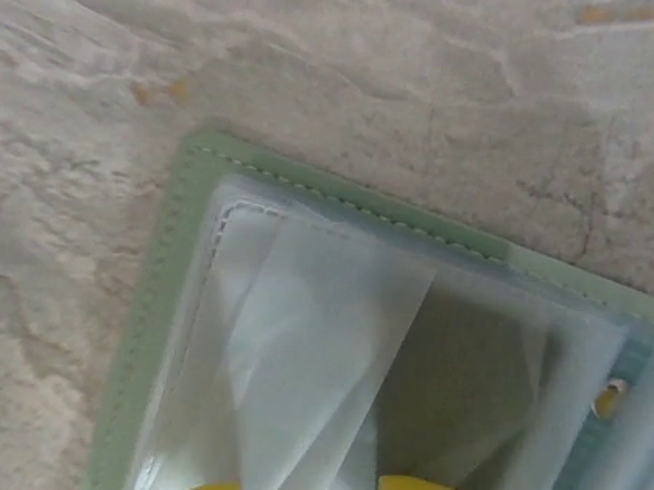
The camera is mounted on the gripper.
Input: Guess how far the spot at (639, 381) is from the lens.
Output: Around 3.5 in.
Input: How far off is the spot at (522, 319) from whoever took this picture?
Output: Around 3.7 in.
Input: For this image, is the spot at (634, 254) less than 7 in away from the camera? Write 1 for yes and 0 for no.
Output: 1
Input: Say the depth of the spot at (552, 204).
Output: Around 3.7 in.
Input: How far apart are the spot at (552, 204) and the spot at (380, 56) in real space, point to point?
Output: Around 1.4 in.
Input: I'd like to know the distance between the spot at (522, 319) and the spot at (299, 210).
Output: Around 1.6 in.
